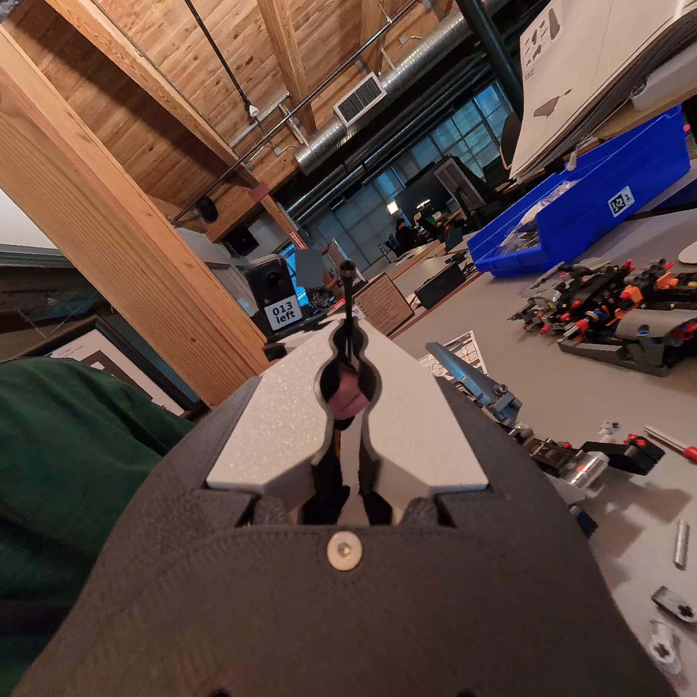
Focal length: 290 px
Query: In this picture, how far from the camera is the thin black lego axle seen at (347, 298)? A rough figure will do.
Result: 13 cm.
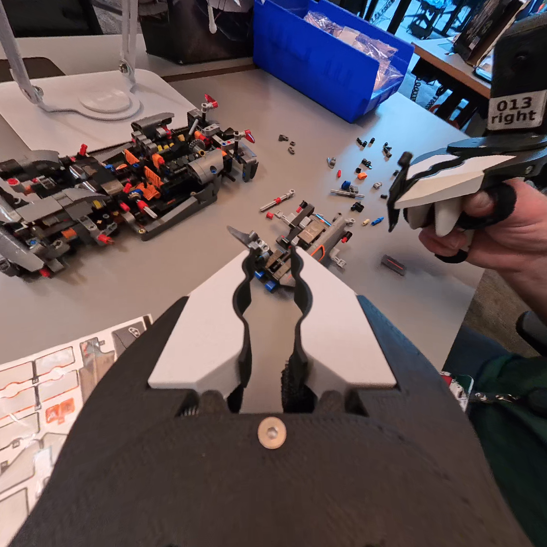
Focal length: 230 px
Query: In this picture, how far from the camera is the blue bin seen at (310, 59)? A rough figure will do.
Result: 43 cm.
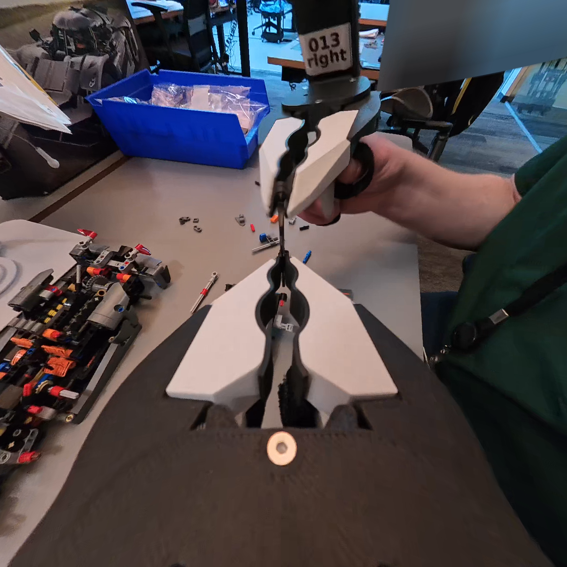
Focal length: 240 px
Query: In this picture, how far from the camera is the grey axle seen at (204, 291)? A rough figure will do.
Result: 30 cm.
